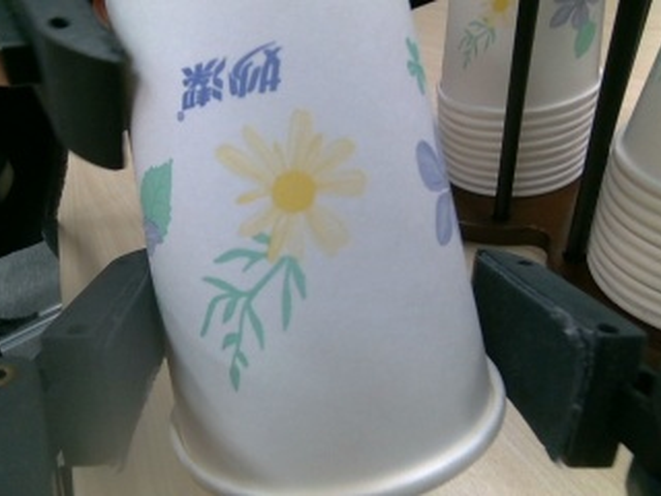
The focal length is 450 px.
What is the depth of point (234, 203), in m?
0.057
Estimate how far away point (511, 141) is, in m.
0.186
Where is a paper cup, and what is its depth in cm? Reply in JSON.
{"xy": [337, 383], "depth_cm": 5.6}
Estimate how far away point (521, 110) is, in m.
0.177
